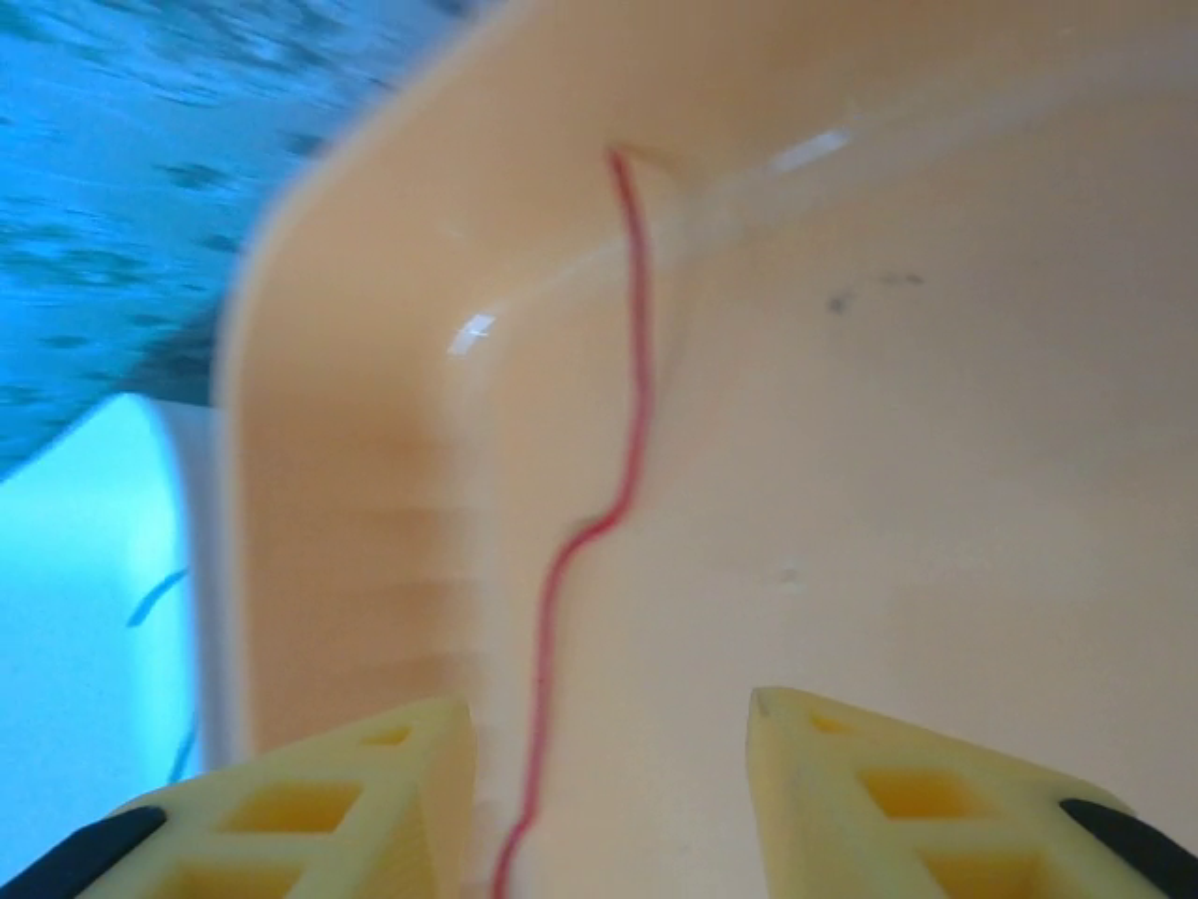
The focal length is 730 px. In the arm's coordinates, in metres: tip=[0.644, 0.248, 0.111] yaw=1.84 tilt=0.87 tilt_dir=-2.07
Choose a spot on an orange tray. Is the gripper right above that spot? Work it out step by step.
Orange tray: pixel (936, 469)
Spot straight below the gripper: (850, 651)
Error right in the picture ≈ 0.021 m
Error up in the picture ≈ 0.037 m
Picture right, in the arm's axes = (cos(yaw), sin(yaw)) = (cos(1.84), sin(1.84)) = (-0.266, 0.964)
Picture up, in the arm's axes = (-sin(yaw), cos(yaw)) = (-0.964, -0.266)
Move = error right × picture right + error up × picture up = 0.021 × (-0.266, 0.964) + 0.037 × (-0.964, -0.266) = (-0.041, 0.010) m
New position = tip + move = (0.644, 0.248) + (-0.041, 0.010) = (0.603, 0.258) m
Length of the move = √((-0.041)² + 0.010²) = 0.042 m
Lined up (within 0.02 m)? 0.042 ≥ 0.02, so no
